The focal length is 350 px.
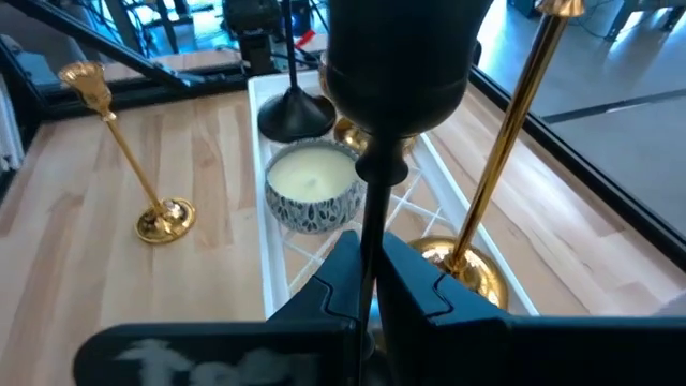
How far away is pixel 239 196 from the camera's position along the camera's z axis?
445 millimetres

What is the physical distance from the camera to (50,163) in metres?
0.495

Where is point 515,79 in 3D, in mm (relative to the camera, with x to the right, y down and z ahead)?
(1169, -758, 2355)

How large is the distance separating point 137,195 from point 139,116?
0.629 feet

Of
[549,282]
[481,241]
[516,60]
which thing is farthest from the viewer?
[516,60]

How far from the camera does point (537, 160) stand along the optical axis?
0.488m

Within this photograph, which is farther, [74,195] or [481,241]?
[74,195]

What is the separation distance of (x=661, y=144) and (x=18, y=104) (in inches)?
101.53

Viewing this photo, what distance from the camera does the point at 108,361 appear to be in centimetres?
3.4

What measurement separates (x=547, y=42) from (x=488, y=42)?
308.5 centimetres

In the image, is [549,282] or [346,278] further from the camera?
[549,282]

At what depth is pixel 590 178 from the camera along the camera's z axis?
0.449 metres

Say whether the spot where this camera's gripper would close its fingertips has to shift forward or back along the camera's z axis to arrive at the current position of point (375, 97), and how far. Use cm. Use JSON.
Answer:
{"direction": "back", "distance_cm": 4.0}

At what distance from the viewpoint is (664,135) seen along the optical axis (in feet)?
6.272

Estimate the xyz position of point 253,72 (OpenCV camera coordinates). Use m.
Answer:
(-0.155, -0.211, 0.617)

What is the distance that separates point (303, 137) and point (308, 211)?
0.352 feet

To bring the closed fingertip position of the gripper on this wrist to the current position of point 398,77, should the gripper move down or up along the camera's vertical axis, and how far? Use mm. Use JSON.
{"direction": "up", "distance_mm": 40}

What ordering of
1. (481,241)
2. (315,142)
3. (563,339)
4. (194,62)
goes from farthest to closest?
(194,62)
(315,142)
(481,241)
(563,339)

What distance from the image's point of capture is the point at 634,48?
8.566 ft

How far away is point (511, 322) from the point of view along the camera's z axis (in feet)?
0.127

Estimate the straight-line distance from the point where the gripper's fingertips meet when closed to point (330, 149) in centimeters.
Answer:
13.3

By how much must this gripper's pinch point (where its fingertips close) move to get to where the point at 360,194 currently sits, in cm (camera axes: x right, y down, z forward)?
(0.1, -1.7, 10.7)

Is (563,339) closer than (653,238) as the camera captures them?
Yes

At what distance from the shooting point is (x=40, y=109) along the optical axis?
0.552 m

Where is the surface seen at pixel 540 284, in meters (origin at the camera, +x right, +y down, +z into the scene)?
(0.204, 0.094, 0.358)

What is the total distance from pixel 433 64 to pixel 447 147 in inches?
18.34

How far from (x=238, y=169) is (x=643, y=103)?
2628mm
